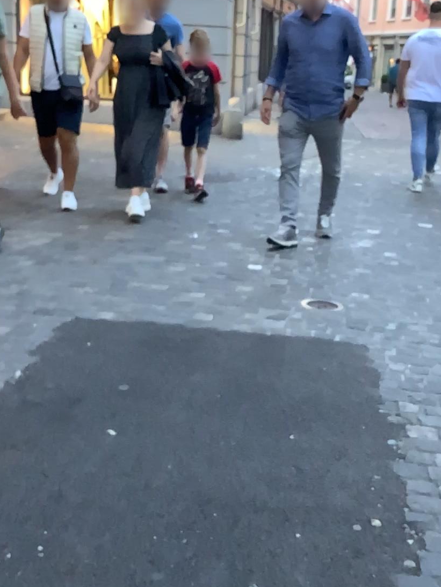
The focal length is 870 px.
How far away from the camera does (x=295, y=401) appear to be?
3.02m

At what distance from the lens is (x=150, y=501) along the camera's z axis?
2.30 m

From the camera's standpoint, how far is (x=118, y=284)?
4364 mm

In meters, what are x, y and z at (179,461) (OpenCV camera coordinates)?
(-0.12, 0.49, 2.54)

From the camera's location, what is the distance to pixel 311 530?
221 cm

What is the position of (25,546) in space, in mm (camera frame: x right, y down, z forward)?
(-456, 594, 2075)

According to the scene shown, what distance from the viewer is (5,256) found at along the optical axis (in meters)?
4.84

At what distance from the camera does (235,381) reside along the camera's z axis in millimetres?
3172

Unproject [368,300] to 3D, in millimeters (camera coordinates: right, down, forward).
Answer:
(737, 37, 4283)

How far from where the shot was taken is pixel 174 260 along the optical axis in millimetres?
4883

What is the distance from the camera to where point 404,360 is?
137 inches

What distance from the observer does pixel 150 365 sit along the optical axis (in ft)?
10.8
